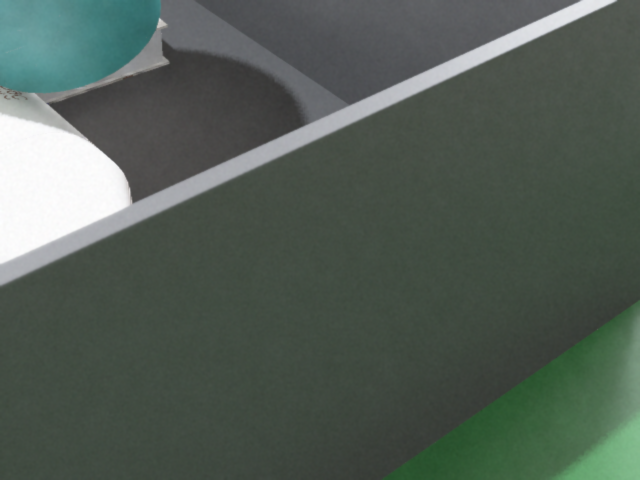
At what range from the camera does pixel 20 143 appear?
1.002ft

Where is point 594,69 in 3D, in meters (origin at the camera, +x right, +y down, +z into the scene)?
(0.062, -0.038, 0.251)

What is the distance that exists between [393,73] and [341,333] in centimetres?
17.1

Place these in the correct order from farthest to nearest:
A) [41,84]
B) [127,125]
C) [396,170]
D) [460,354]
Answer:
1. [127,125]
2. [41,84]
3. [460,354]
4. [396,170]

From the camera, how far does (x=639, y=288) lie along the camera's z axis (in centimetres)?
34.1

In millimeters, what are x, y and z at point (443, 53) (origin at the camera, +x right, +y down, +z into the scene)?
(40, -61, 365)

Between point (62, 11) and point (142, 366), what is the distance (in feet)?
0.44

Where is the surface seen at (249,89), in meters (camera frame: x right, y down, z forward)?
(-0.027, -0.057, 0.422)

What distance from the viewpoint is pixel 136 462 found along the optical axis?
213 mm

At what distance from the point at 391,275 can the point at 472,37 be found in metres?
0.14

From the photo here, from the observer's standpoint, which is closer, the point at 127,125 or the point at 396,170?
the point at 396,170

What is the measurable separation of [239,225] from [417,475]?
0.399 ft

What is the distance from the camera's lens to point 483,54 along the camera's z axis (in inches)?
8.75

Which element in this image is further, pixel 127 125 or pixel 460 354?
pixel 127 125

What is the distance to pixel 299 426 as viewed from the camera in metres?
0.25

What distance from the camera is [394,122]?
211 millimetres

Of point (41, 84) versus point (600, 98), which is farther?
point (41, 84)

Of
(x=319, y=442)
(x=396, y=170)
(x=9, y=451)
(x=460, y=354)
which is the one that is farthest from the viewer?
(x=460, y=354)

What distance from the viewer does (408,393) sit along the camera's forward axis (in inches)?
10.80

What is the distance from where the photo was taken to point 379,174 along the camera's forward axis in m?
0.22

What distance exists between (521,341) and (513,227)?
0.162ft

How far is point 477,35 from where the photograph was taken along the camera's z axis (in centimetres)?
35.0

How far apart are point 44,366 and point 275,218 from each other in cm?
4.8
